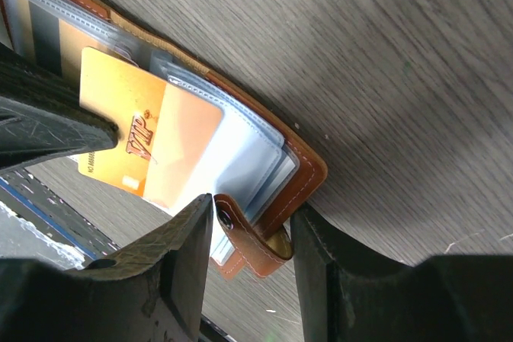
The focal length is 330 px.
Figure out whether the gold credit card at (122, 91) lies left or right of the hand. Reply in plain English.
In the photo, the gold credit card at (122, 91) is found to the left of the gripper.
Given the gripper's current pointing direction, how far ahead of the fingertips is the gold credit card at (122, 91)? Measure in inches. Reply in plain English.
In the gripper's forward direction, the gap from the tips to the gold credit card at (122, 91) measures 1.0 inches.
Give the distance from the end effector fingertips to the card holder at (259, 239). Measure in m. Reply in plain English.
The gap from the gripper tips to the card holder at (259, 239) is around 0.024 meters.
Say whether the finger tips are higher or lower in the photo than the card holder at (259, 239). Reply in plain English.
The finger tips are higher in the photo.
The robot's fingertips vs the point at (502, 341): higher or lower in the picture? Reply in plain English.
The robot's fingertips are higher in the picture.
